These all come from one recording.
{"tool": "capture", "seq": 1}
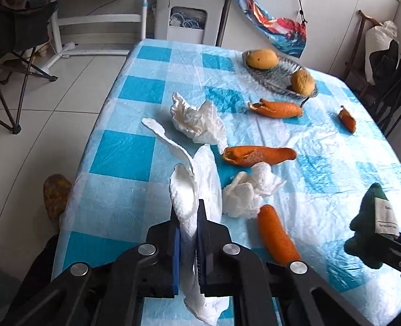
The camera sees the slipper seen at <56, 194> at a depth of 19 inches.
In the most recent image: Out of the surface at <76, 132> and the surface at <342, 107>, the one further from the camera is the surface at <76, 132>.
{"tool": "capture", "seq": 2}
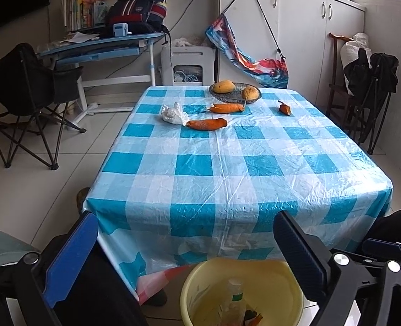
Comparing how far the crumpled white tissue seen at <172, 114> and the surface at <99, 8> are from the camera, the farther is the surface at <99, 8>.
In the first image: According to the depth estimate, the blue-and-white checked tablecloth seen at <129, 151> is 8 inches from the camera.
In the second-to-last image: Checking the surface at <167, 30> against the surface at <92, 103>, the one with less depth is the surface at <92, 103>.
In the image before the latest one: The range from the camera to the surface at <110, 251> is 6 inches.
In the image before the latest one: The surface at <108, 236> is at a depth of 6 inches.
